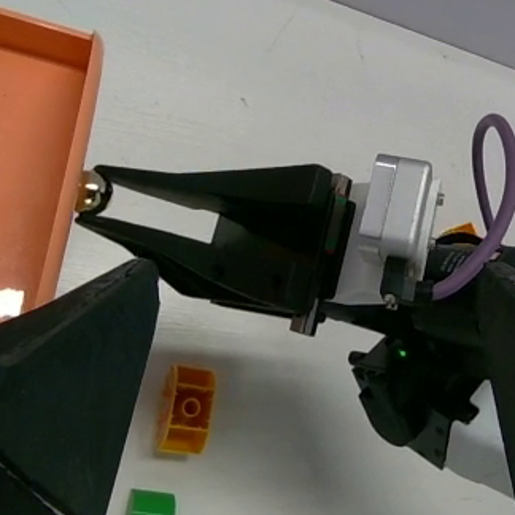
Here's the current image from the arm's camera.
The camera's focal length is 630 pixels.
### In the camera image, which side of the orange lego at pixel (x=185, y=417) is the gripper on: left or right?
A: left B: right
B: right

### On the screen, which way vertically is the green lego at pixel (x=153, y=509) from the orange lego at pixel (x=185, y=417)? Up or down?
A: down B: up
A: down

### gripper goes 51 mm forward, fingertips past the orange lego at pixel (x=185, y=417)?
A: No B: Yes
A: No

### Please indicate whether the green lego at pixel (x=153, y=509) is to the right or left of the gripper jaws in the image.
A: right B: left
B: left

